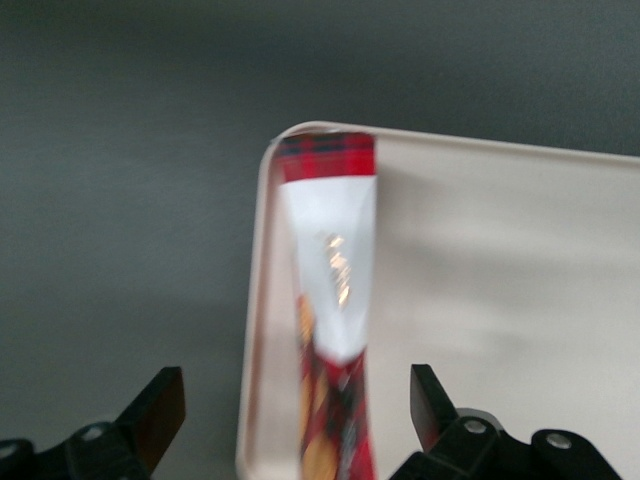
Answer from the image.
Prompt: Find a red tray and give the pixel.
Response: The camera can't see the red tray from here.

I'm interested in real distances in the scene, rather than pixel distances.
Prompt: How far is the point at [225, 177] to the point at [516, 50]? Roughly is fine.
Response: 21 cm

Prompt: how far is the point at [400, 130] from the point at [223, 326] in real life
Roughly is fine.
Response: 18 cm

